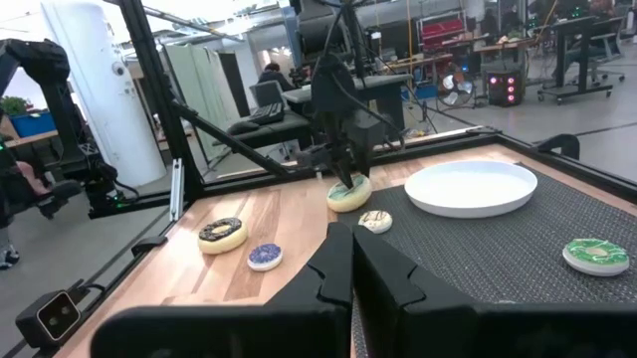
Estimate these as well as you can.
1. The green donut at 595,252: lateral and vertical shift needed to align the TCP (cm)? Answer in JSON. Count left and down as positive.
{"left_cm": -26.1, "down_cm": 12.3}
2. How far must I push the gripper forward so the fingertips line up with the green donut at 595,252 (cm)? Answer in JSON.
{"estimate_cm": 17.9}
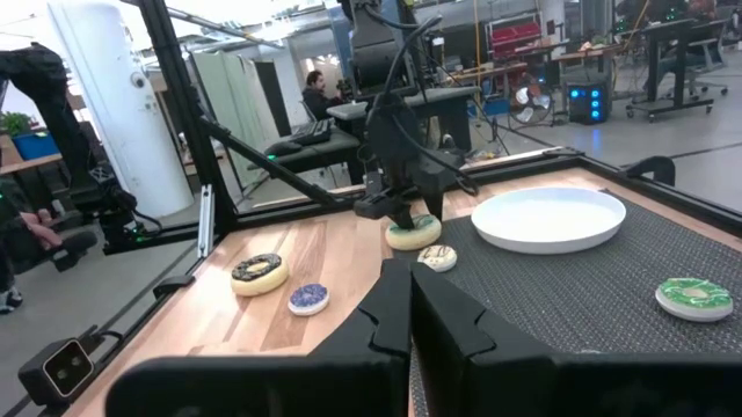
3. The green donut at 693,293: lateral and vertical shift needed to align the TCP (cm)? Answer in JSON. Use signs: + is left and down.
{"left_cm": -26.1, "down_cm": 12.3}
4. How far must I push the gripper forward so the fingertips line up with the green donut at 693,293 (cm)? Answer in JSON.
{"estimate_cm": 17.9}
